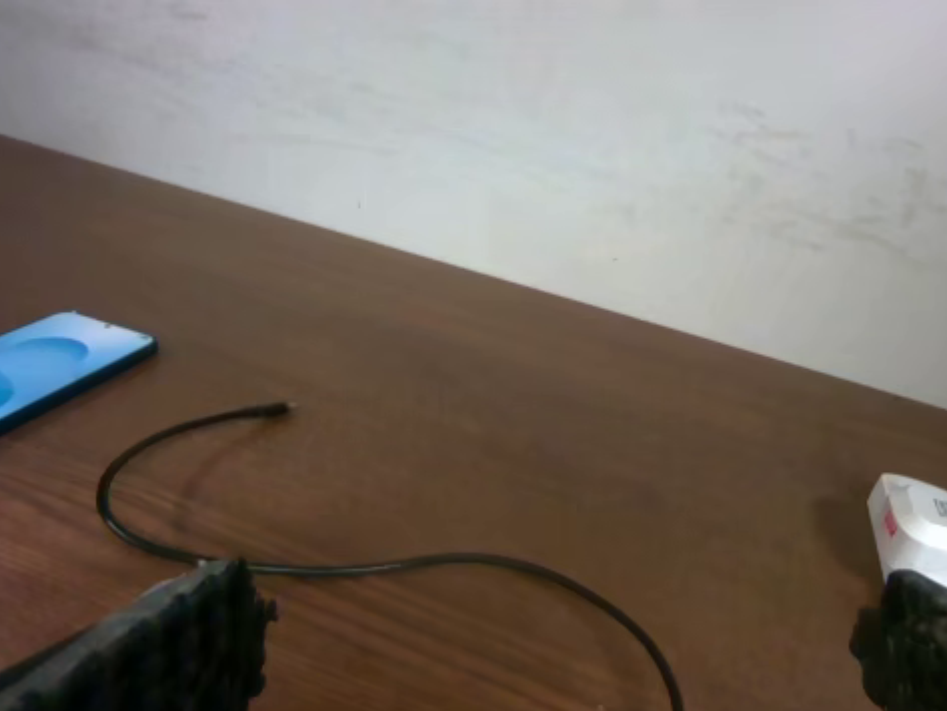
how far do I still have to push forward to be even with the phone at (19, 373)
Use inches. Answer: 10.1 inches.
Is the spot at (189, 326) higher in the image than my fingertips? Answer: Yes.
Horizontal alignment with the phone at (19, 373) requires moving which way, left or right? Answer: Left.
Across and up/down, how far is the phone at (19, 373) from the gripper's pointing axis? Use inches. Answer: 12.5 inches left / 3.5 inches down.
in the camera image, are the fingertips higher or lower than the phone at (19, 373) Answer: Lower.
